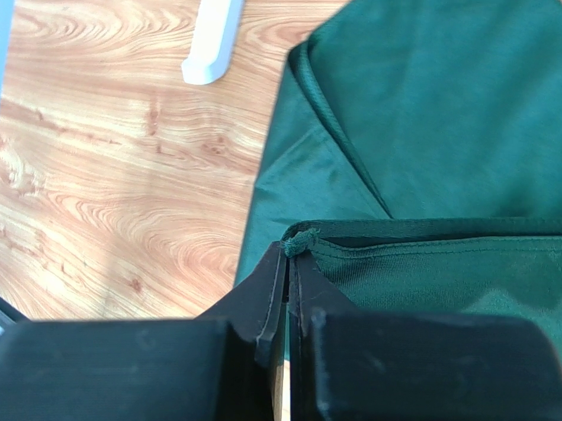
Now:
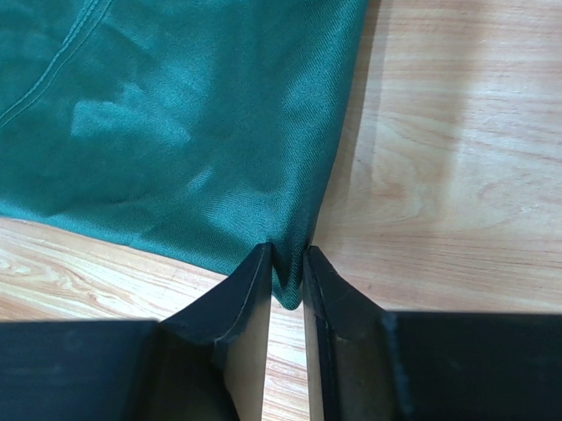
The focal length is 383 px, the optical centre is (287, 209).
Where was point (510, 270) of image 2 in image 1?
out of view
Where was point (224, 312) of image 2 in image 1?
on the gripper
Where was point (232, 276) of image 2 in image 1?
on the gripper
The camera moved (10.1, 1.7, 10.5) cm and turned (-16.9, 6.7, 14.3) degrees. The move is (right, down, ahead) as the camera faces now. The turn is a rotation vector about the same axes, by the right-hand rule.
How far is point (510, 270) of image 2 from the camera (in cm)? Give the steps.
Match in image 1: out of view, so can't triangulate
Depth by eye ~ 14.4 cm
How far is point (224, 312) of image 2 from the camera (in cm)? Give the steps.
Match in image 1: it moves with the camera, so can't triangulate
Depth by eye ~ 8.2 cm
